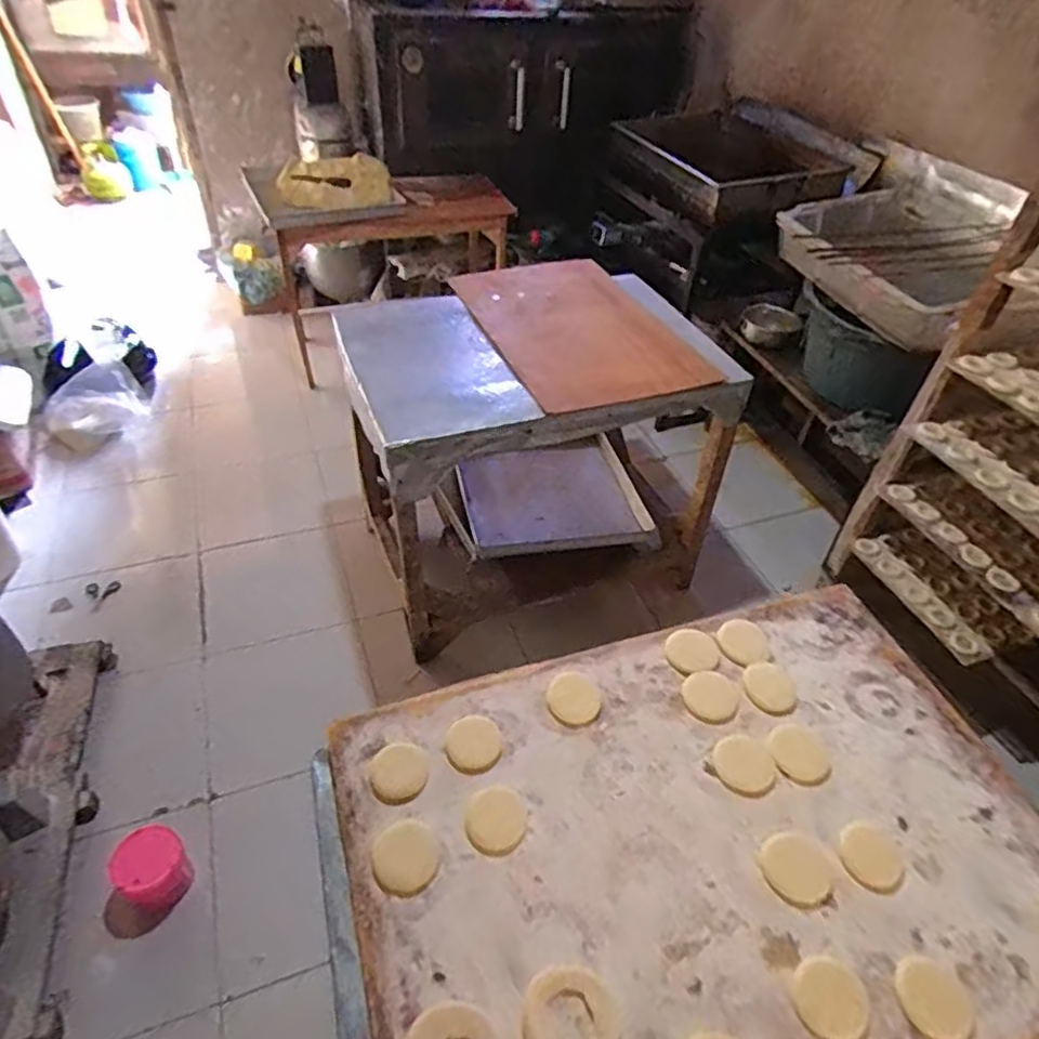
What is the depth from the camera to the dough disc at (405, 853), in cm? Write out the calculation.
Edges: (405, 819), (405, 897)
Actual size parallel to the image plane ~ 6.5 cm
Apparent size = 897 - 819 = 78 px
Focal length ~ 680 px
Distance from the camera = focal length * actual size / apparent size = 680 * 6.5 / 78 = 56.7 cm
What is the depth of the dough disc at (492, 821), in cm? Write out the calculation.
Edges: (496, 785), (496, 857)
Actual size parallel to the image plane ~ 6.3 cm
Apparent size = 857 - 785 = 72 px
Distance from the camera = focal length * actual size / apparent size = 680 * 6.3 / 72 = 59.5 cm
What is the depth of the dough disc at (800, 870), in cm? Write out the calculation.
Edges: (759, 868), (833, 868)
Actual size parallel to the image plane ~ 6.2 cm
Apparent size = 833 - 759 = 74 px
Distance from the camera = focal length * actual size / apparent size = 680 * 6.2 / 74 = 57.0 cm
